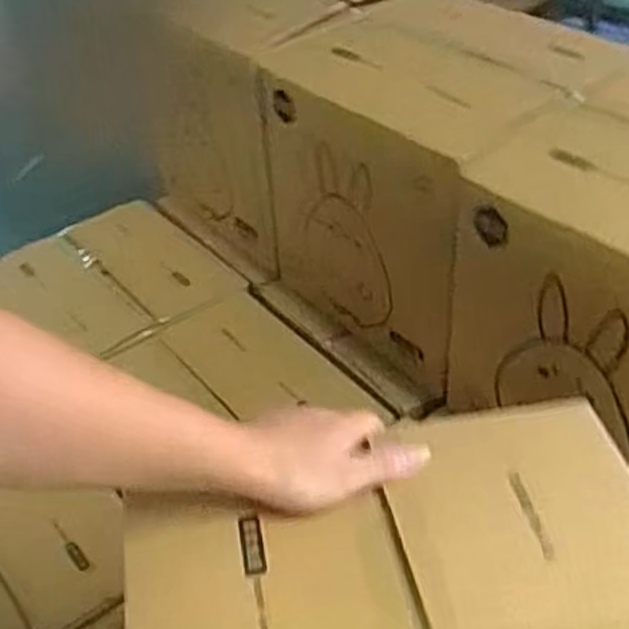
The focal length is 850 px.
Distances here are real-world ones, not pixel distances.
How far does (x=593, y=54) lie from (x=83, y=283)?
817 millimetres

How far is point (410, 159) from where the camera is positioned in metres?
0.971

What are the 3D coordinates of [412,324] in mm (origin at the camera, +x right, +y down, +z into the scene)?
(129, 14, 1136)

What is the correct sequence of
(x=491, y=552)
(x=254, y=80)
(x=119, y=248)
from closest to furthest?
(x=491, y=552) < (x=254, y=80) < (x=119, y=248)

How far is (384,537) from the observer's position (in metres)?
0.531

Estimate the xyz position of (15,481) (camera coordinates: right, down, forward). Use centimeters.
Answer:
(-16.0, 8.9, 43.8)

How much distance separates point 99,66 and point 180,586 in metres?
1.116

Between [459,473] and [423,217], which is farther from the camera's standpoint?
[423,217]

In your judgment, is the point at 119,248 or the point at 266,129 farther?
the point at 119,248

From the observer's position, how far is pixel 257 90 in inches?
45.54

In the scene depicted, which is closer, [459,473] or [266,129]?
[459,473]

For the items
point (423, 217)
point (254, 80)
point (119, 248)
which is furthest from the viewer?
point (119, 248)

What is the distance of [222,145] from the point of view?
1291mm

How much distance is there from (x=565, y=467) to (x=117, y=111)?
3.554 ft

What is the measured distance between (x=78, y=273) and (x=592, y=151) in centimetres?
82.4

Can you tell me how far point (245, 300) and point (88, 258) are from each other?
28.4 cm

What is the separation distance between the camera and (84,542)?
38.18 inches

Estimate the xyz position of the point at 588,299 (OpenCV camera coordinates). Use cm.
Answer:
(26.4, -1.4, 84.3)

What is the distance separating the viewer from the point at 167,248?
1.402 m

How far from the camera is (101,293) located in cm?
135.6

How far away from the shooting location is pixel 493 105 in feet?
3.186

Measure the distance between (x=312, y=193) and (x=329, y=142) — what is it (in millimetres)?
97

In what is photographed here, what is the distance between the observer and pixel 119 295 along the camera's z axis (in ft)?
4.435
